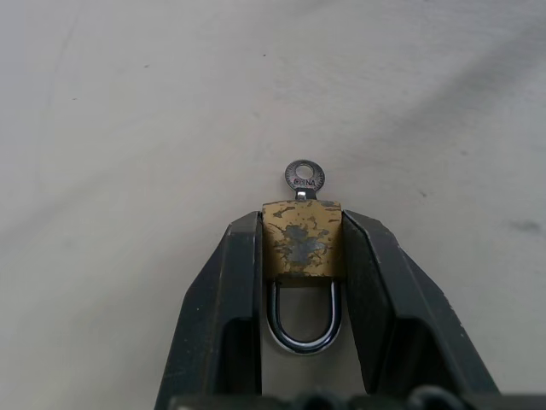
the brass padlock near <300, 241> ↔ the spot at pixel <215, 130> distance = 2 inches.
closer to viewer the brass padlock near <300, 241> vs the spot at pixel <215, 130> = The brass padlock near <300, 241>.
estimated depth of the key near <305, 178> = 4 inches.
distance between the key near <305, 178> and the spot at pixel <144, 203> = 2 inches.
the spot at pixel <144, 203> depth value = 4 inches.
